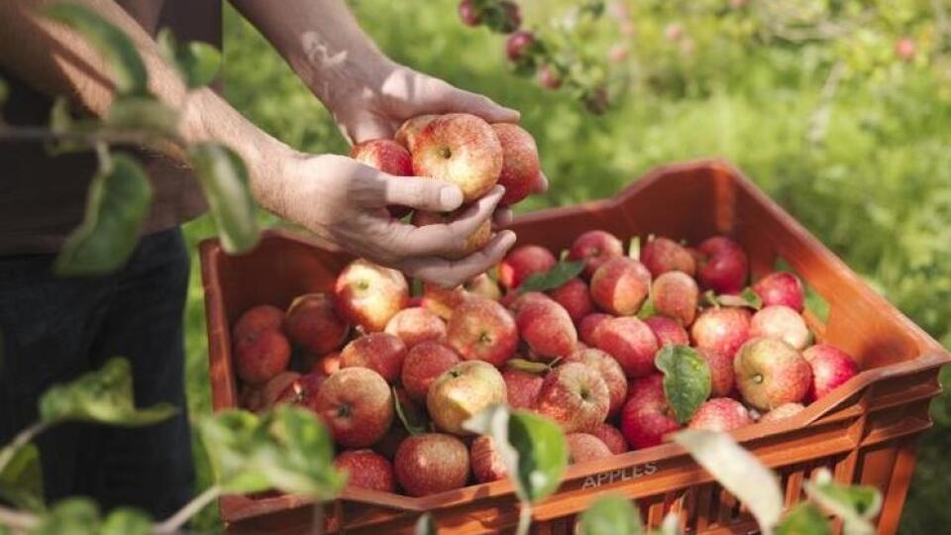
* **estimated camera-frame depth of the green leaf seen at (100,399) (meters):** 0.926
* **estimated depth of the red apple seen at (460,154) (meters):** 1.380
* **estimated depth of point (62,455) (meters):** 1.593
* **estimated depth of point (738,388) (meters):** 1.474
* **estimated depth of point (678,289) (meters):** 1.566
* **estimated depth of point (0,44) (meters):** 1.256
